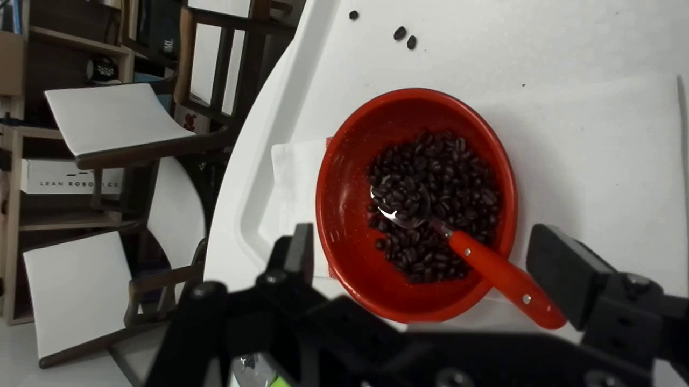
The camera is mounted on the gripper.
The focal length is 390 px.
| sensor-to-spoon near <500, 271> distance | 20.5 cm |
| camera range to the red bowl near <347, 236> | 33.5 cm |
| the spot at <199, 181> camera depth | 123.4 cm |
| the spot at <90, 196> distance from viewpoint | 136.9 cm |
